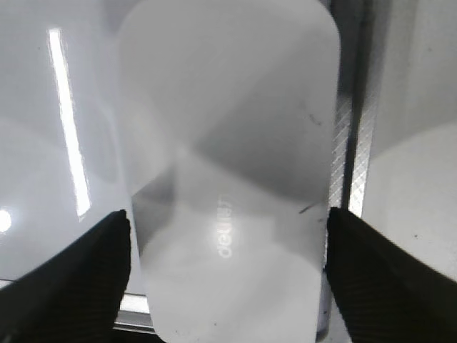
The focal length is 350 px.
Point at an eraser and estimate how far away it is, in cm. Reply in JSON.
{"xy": [228, 164], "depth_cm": 10.0}
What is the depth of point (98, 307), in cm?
9.5
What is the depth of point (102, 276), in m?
0.097
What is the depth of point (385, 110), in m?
0.130
